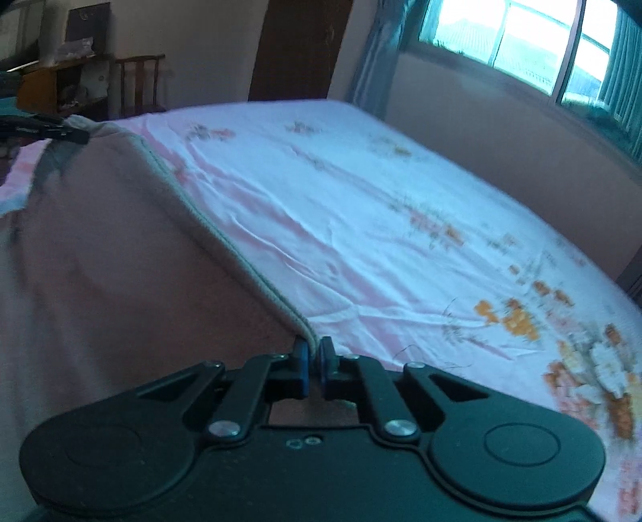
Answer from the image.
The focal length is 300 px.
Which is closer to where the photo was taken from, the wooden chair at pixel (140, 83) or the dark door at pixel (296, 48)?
the wooden chair
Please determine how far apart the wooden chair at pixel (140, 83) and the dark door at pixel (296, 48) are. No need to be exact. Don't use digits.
one hundred seven centimetres
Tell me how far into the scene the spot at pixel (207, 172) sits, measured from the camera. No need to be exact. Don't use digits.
forty-five centimetres
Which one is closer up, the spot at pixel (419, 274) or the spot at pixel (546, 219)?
the spot at pixel (419, 274)
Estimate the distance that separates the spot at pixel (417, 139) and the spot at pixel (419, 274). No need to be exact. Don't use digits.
one hundred thirty-two centimetres
